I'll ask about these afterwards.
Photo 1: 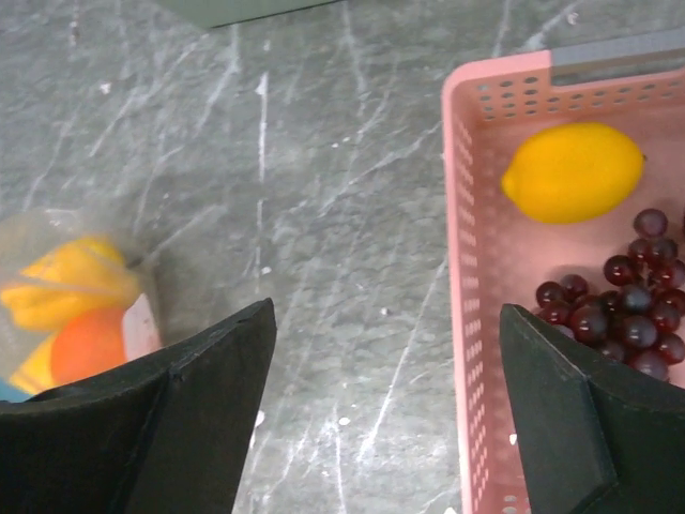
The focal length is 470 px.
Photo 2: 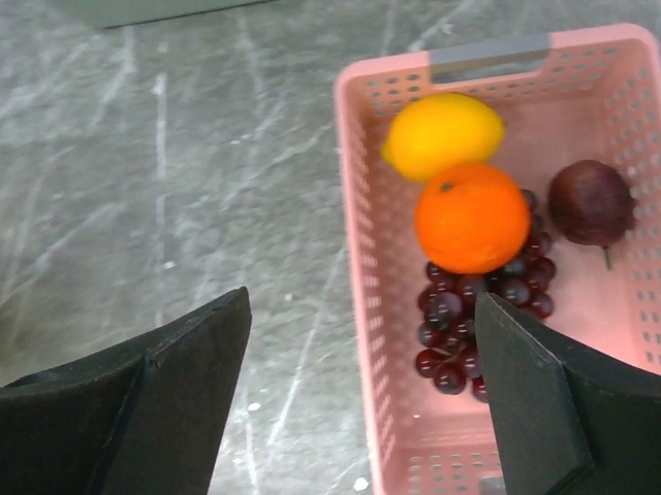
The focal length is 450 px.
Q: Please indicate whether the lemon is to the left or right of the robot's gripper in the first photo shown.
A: Right.
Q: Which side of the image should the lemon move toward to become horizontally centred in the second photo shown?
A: Left.
